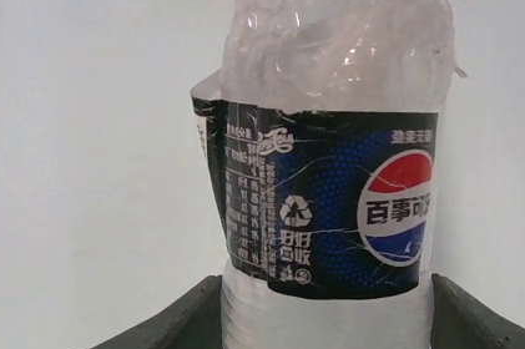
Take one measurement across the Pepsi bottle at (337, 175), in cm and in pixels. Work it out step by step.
Real size ~ 4.9 cm
Endpoints: (225, 175), (433, 175)
Size in pixels = 433 - 225 = 208 px
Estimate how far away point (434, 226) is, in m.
0.291
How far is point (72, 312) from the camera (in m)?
0.359
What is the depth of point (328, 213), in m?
0.107
